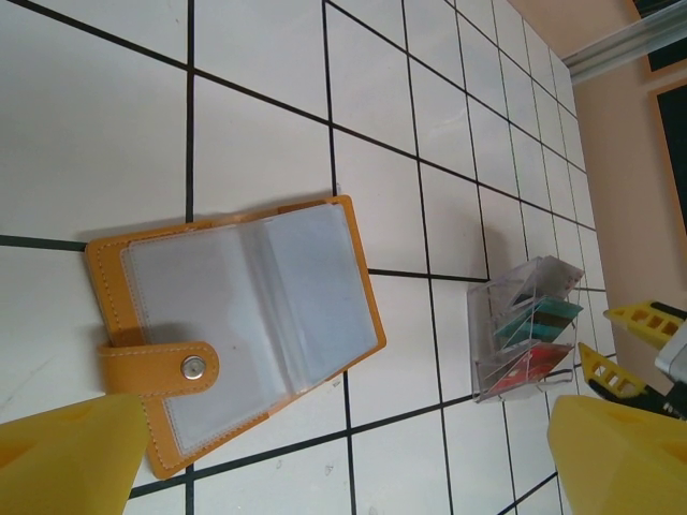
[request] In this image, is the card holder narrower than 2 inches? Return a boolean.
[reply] false
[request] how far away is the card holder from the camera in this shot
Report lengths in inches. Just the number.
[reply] 8
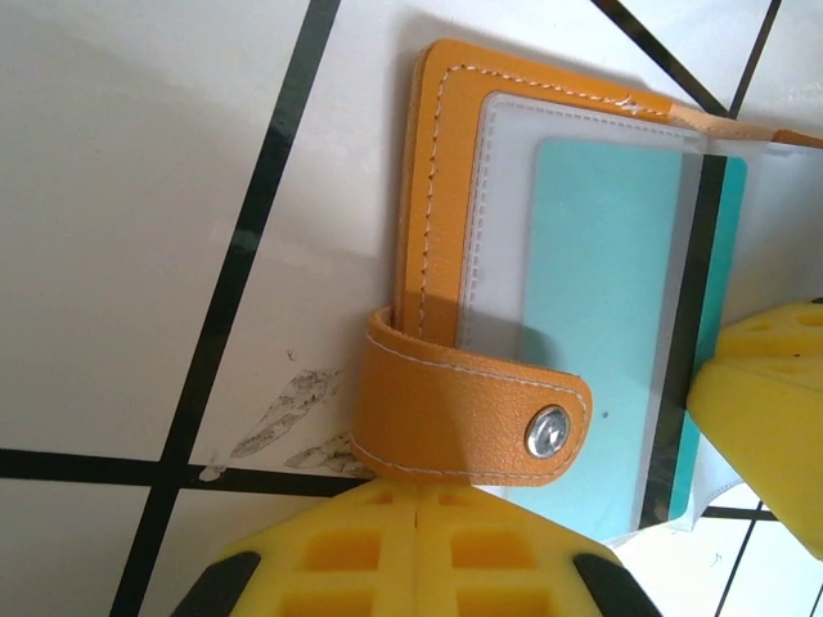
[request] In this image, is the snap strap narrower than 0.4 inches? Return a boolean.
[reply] false
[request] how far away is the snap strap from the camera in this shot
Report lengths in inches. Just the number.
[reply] 3
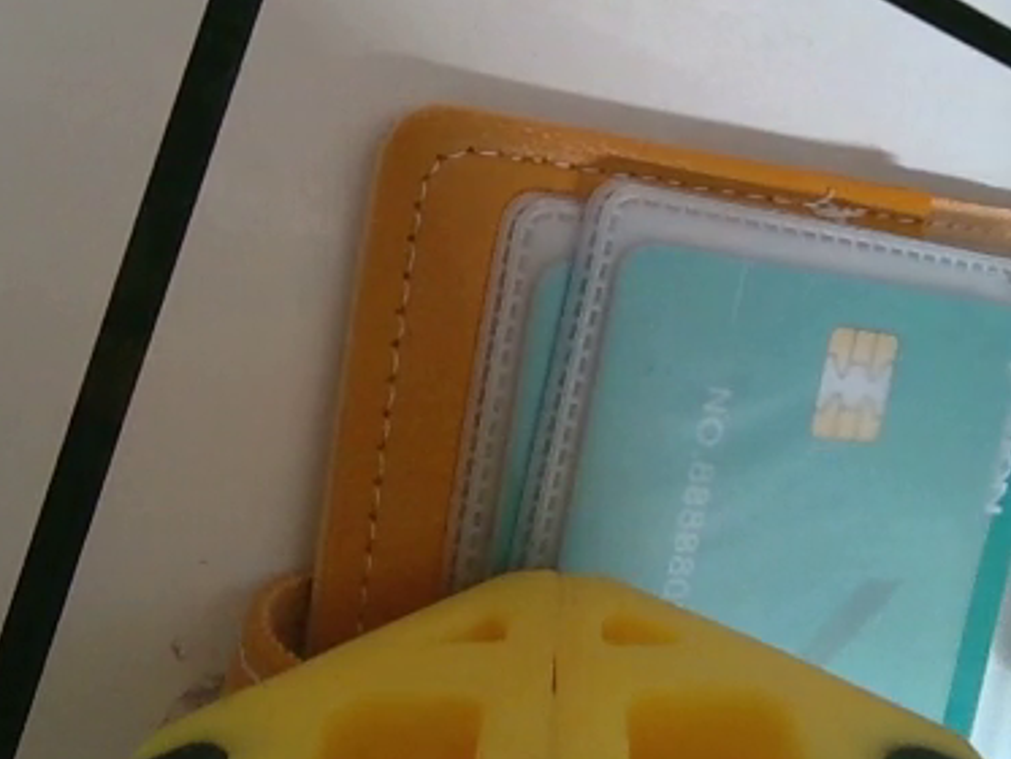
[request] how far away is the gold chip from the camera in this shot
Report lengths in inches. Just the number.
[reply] 4
